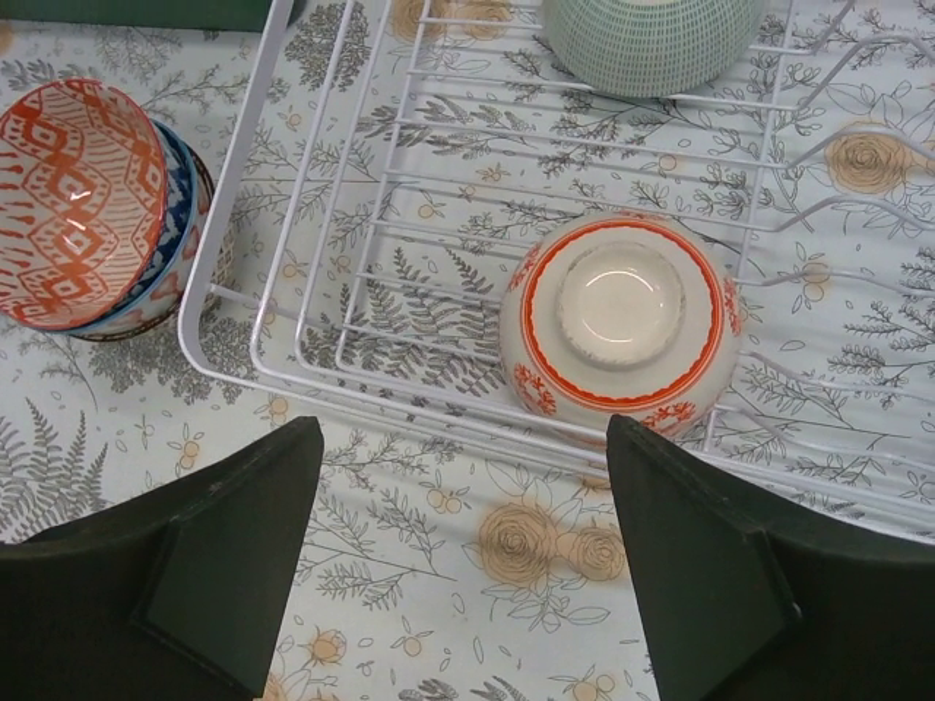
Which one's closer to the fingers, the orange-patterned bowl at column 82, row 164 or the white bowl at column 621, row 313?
the white bowl
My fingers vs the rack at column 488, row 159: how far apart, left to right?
right: 0.5 inches
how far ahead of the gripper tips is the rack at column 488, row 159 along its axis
8.4 inches
